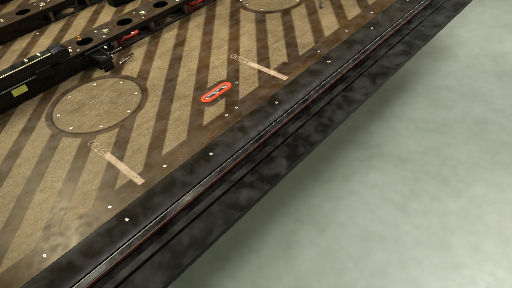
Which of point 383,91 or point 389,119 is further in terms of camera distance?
point 383,91

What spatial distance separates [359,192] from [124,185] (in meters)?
1.203

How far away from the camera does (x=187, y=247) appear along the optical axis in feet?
2.765

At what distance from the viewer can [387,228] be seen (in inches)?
67.05

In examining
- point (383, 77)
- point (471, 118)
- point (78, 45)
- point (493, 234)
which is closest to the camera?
point (383, 77)

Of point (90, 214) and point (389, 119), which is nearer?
point (90, 214)

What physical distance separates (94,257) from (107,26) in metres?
0.912

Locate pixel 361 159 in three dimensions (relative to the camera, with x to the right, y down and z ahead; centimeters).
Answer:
(52.5, 7.7, 200.3)

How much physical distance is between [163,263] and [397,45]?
100.8 cm

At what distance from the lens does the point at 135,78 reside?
50.85 inches

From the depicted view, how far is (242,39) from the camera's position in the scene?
4.625 ft

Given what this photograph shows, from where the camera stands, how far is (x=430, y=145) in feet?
6.655

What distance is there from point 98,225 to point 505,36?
2846 mm

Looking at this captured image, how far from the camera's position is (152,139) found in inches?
42.00

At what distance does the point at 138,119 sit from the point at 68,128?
0.199 meters

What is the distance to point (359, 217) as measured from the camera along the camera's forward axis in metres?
1.756

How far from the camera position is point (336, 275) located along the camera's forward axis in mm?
1572

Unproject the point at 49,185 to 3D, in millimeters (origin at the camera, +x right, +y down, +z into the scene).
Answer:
(-502, 101, 979)

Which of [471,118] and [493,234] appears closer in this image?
[493,234]

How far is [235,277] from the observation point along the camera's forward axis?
160.6 cm

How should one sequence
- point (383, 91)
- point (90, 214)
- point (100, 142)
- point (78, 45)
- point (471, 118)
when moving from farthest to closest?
point (383, 91), point (471, 118), point (78, 45), point (100, 142), point (90, 214)

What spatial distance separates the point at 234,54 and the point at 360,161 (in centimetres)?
96.0

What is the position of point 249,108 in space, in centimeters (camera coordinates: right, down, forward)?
(-1.8, -9.9, 112.4)
